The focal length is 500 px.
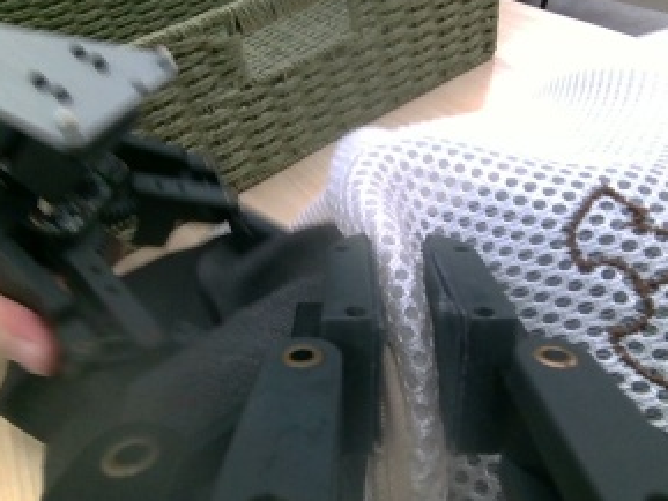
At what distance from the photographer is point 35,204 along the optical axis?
189 millimetres

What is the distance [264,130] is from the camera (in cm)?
34.0

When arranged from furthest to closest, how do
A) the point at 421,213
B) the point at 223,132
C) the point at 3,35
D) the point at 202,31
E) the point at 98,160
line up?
the point at 223,132 > the point at 202,31 > the point at 98,160 > the point at 3,35 > the point at 421,213

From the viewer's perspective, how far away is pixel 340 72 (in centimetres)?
35.0

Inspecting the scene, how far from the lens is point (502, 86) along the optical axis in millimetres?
405

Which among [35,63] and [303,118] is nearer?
[35,63]

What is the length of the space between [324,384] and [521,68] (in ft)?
1.395

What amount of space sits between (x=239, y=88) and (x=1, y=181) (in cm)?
16.3

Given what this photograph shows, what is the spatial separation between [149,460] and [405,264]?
58 millimetres

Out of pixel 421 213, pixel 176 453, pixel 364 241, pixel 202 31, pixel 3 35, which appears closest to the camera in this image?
pixel 176 453

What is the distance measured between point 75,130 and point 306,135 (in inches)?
8.78

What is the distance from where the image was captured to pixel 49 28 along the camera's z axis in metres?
0.451

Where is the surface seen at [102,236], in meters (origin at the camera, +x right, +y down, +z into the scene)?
(-0.093, -0.006, 0.205)

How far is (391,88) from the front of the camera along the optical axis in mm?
385

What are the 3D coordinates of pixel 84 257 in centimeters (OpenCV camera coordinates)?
(-9.4, 0.3, 19.2)

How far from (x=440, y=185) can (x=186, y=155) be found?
0.159 m

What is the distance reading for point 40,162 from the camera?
171 millimetres

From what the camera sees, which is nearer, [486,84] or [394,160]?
[394,160]

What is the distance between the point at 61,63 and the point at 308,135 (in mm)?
213

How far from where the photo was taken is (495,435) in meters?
0.074

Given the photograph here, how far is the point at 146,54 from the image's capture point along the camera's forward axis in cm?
18.2

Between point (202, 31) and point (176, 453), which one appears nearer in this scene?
point (176, 453)

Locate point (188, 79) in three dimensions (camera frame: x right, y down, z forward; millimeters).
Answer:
(-84, -99, 292)
